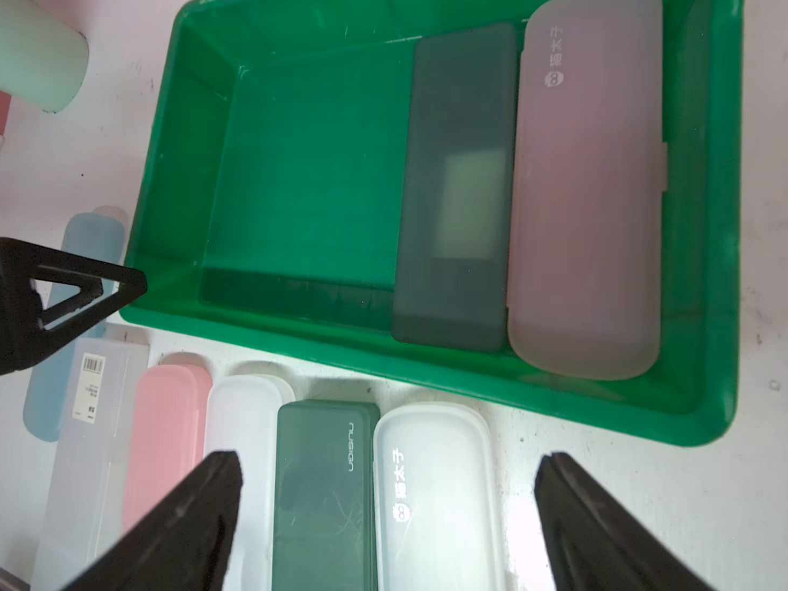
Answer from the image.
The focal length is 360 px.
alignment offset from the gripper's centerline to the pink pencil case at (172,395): 20 cm to the left, 14 cm down
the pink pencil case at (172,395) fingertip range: 29 cm
